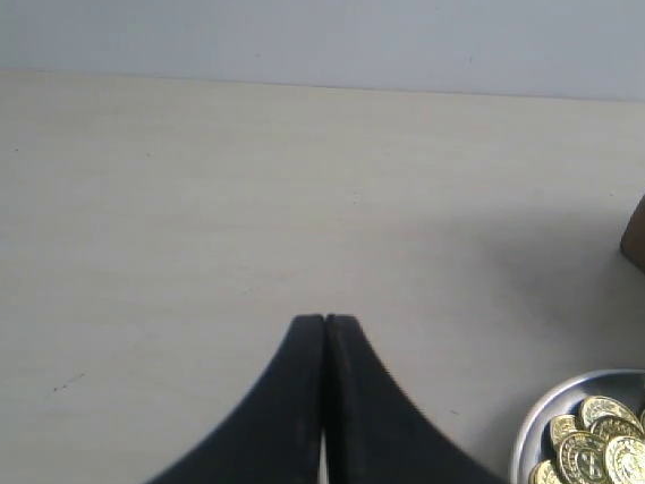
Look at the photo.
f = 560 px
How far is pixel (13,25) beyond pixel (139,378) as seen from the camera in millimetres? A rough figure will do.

272

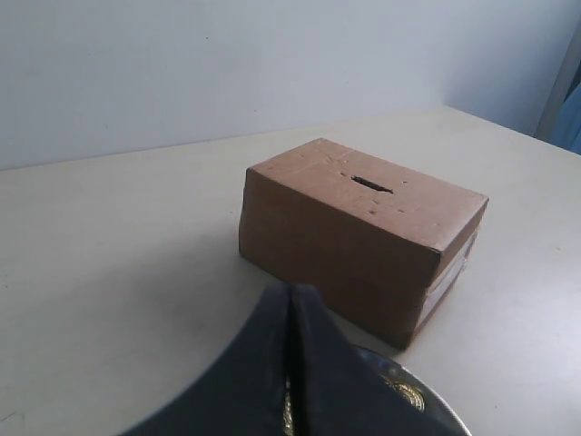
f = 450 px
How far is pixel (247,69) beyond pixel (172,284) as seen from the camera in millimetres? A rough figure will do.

302

